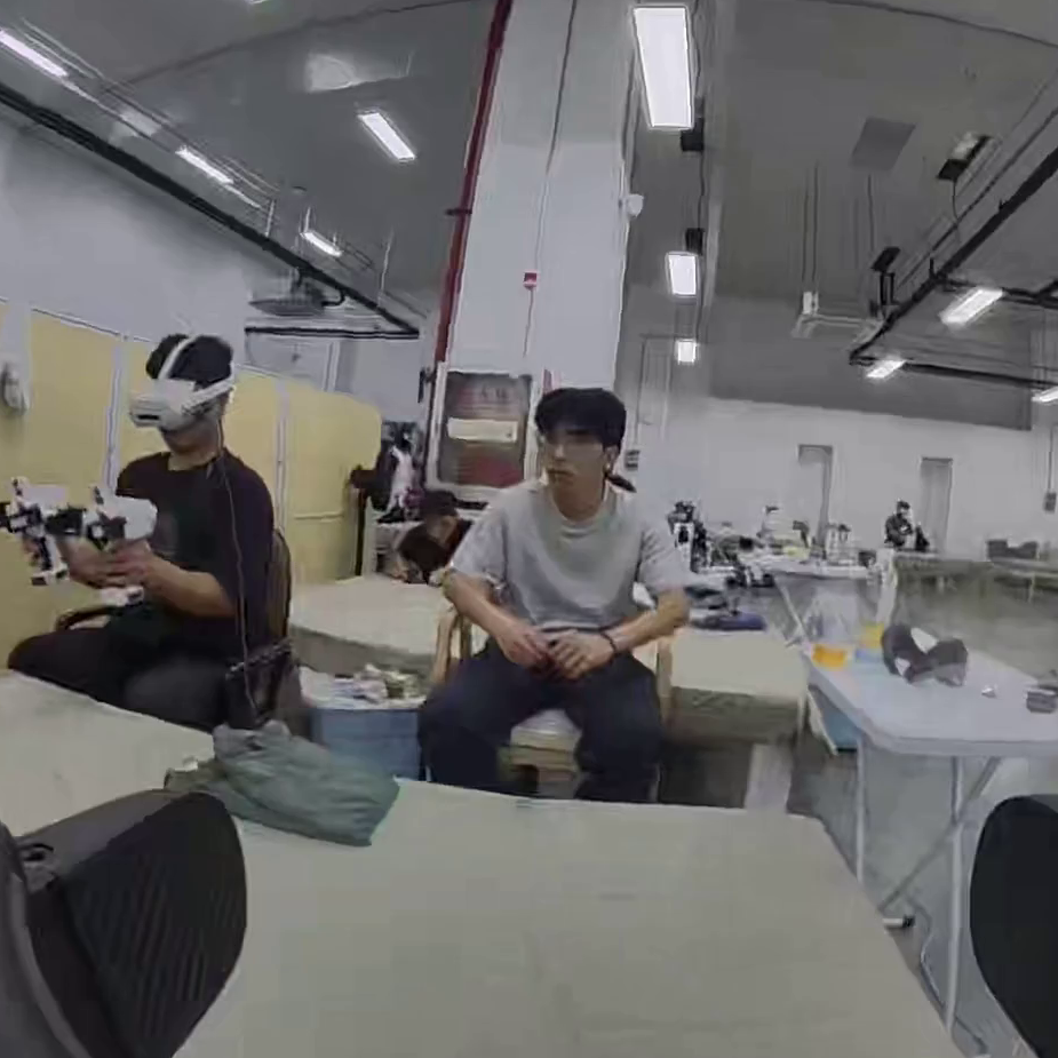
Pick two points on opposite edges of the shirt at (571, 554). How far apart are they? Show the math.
Actual size ≈ 42.4 cm
Opposite edges: (495, 499), (634, 599)
Size in the image = √((634 − 495)² + (599 − 499)²) = 171 px
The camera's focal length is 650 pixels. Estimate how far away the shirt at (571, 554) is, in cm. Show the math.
Depth = focal length × actual size / size in the image = 650 × 42.4 / 171 = 161.2 cm
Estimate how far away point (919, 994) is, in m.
0.501
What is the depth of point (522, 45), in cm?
422.6
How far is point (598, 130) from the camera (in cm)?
417.3
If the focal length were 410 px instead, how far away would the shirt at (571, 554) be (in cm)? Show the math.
Depth = focal length × actual size / size in the image = 410 × 42.4 / 171 = 101.7 cm
